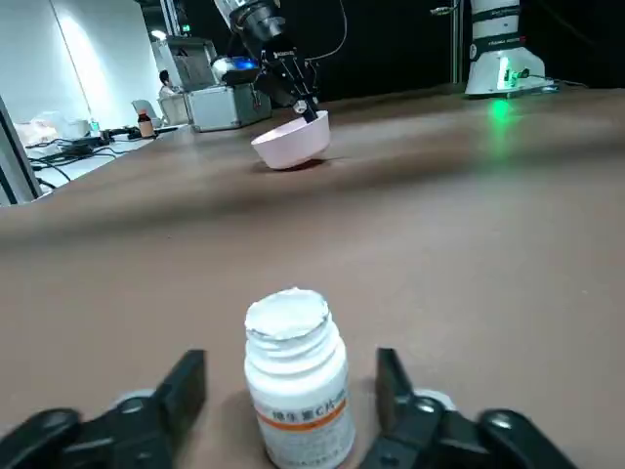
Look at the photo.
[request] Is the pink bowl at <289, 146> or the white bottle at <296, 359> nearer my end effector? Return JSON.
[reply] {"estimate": "white bottle"}
